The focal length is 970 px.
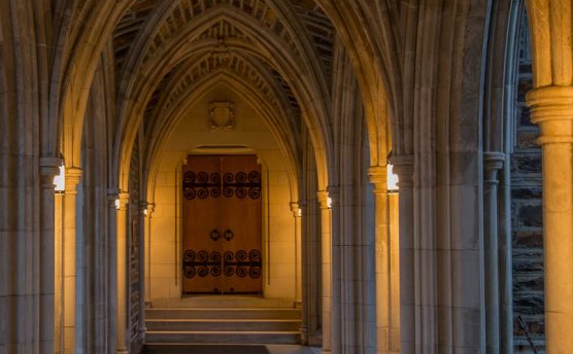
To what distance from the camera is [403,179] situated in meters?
8.13

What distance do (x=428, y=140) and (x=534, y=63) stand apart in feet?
9.66

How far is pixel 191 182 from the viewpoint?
76.2 feet

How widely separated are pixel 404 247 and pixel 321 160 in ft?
23.0

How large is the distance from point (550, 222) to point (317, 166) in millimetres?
10704

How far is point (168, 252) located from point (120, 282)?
7.64 m

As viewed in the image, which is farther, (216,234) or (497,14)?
(216,234)

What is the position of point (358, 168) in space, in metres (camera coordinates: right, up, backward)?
(0.95, 0.12, -12.95)

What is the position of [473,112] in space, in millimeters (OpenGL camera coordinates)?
(1443, 498, -7530)

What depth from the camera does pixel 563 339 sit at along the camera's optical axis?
15.1 ft

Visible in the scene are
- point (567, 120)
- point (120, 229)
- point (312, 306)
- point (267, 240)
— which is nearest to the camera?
point (567, 120)

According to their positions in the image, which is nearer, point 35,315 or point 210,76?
point 35,315

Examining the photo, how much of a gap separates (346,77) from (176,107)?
736 cm

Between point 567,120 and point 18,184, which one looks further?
point 18,184

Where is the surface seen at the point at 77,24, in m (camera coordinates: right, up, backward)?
(-2.06, 1.51, -9.45)

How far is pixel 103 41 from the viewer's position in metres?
9.93

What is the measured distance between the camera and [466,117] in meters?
7.54

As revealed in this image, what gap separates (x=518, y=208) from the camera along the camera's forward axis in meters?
8.67

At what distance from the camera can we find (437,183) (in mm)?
7583

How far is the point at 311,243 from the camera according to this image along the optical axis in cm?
1778

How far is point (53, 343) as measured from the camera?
27.2ft

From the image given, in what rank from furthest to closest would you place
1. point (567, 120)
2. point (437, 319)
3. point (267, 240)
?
point (267, 240) > point (437, 319) > point (567, 120)

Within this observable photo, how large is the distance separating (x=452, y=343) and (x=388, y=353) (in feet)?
8.28
